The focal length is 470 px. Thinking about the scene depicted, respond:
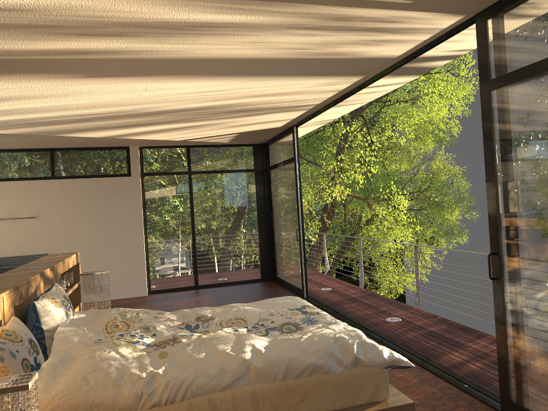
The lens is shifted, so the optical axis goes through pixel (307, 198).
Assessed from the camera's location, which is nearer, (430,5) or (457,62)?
(430,5)

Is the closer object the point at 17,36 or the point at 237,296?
the point at 17,36

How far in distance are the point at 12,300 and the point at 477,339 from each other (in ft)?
12.3

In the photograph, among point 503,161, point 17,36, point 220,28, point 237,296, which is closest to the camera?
point 17,36

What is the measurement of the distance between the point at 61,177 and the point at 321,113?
14.4ft

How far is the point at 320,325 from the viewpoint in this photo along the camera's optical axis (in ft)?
9.95

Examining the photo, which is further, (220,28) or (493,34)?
(493,34)

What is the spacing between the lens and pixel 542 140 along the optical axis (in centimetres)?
251

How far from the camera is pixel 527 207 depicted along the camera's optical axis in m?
2.64

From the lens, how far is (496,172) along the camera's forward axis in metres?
2.86

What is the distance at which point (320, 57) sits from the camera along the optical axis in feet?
10.5

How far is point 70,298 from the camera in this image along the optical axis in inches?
208

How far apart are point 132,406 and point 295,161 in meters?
4.88

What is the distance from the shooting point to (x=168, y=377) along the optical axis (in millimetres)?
2318

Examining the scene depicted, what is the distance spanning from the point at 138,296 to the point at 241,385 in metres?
5.94

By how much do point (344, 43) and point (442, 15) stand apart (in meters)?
0.60

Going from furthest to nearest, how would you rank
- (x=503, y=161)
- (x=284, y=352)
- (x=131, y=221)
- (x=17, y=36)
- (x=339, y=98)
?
(x=131, y=221) > (x=339, y=98) > (x=503, y=161) > (x=284, y=352) > (x=17, y=36)

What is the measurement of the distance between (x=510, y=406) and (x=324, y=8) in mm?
2514

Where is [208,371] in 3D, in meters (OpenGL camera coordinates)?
(-0.50, -0.87, -2.38)

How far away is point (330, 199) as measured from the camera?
10.3 metres

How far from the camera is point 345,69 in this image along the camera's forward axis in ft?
12.3

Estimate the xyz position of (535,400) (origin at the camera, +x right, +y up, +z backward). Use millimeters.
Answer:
(1285, -1139, -2665)

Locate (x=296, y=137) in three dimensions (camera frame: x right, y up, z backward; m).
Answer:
(-0.15, 0.89, -6.88)
